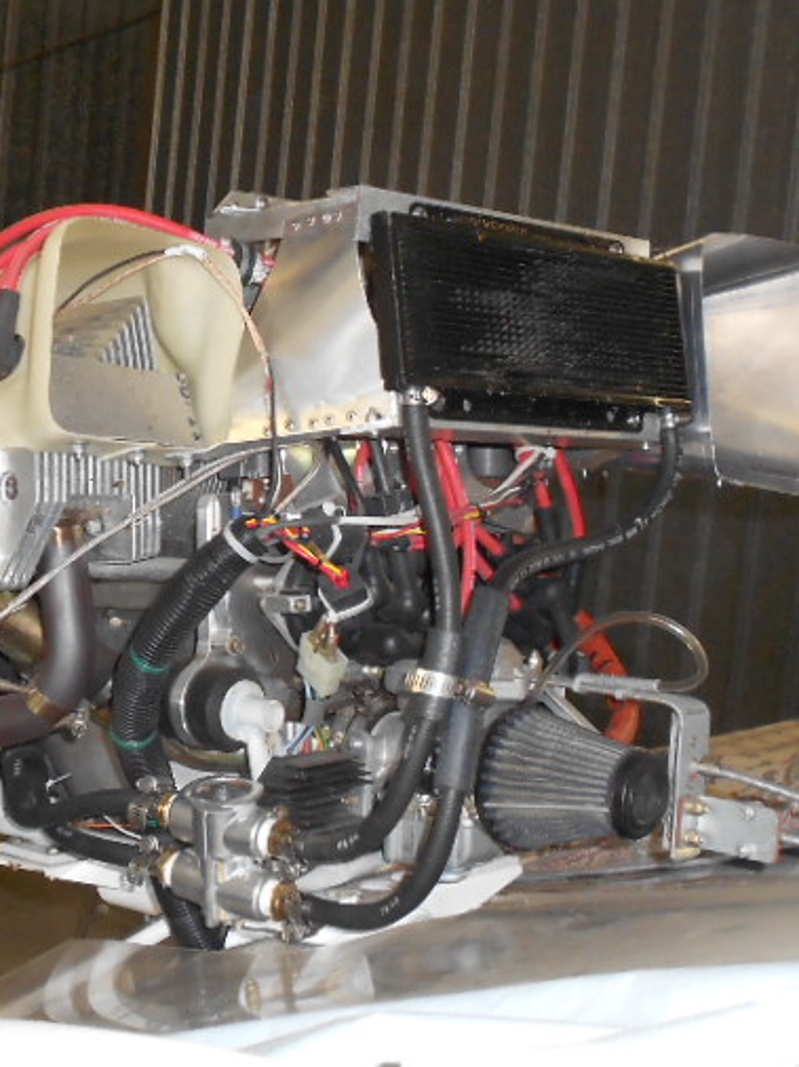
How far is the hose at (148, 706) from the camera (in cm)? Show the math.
Edges: (222, 531), (180, 945)
Real size ≈ 24.6 cm
Size in pixels = sqrt((222 - 180)^2 + (945 - 531)^2) = 416 px
Focal length ≈ 1620 px
Distance from the camera = focal length * real size / size in pixels = 1620 * 24.6 / 416 = 95.8 cm
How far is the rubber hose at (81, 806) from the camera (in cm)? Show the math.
Edges: (22, 823), (141, 825)
Real size ≈ 6.8 cm
Size in pixels = sqrt((141 - 22)^2 + (825 - 823)^2) = 119 px
Distance from the camera = focal length * real size / size in pixels = 1620 * 6.8 / 119 = 92.6 cm
